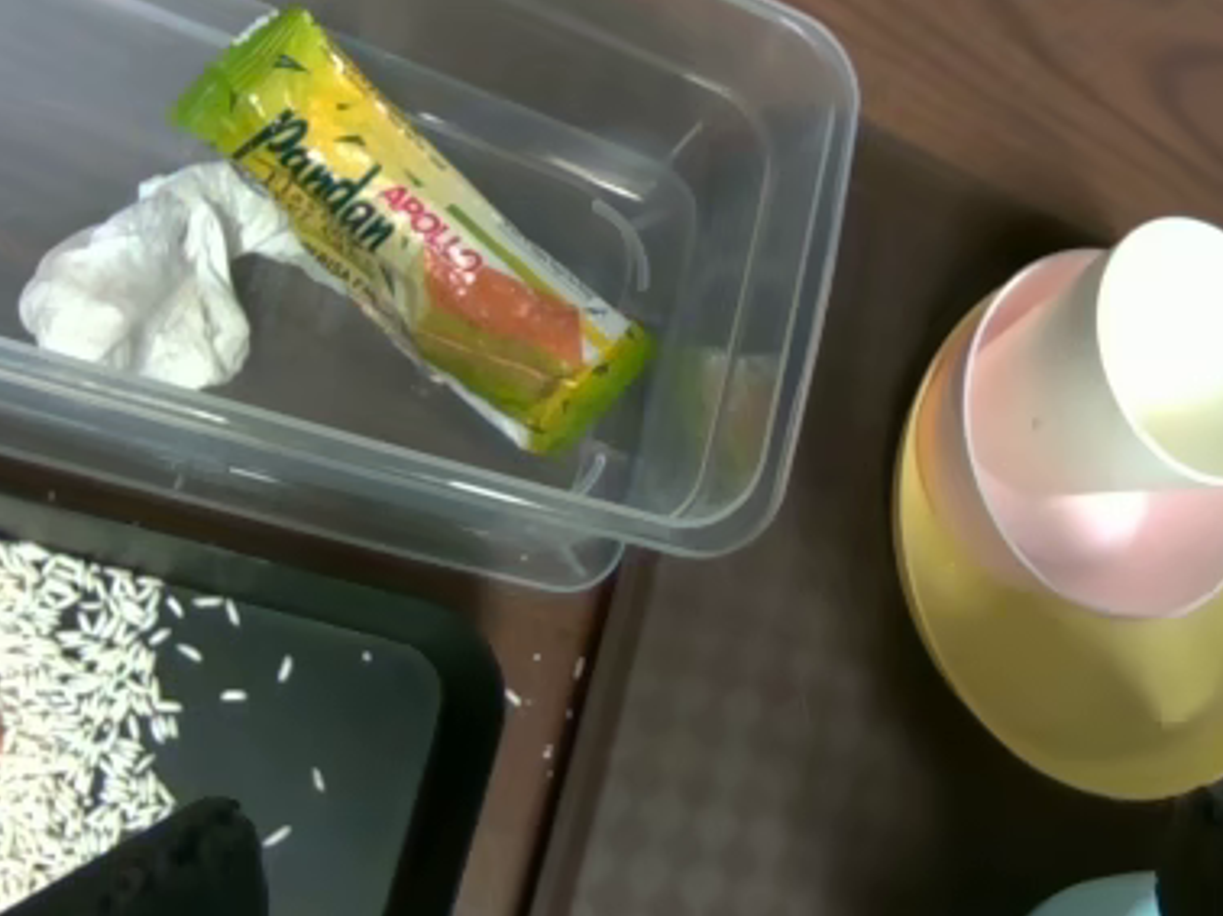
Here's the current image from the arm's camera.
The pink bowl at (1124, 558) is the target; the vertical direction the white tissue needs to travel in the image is down.
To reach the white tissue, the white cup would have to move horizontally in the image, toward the left.
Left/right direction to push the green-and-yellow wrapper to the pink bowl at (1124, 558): right.
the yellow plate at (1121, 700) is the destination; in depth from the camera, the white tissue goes farther
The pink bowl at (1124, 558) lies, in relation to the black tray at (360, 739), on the right side of it in the image.
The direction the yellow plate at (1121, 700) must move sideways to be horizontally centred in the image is left.
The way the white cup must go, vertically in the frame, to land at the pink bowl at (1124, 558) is down.
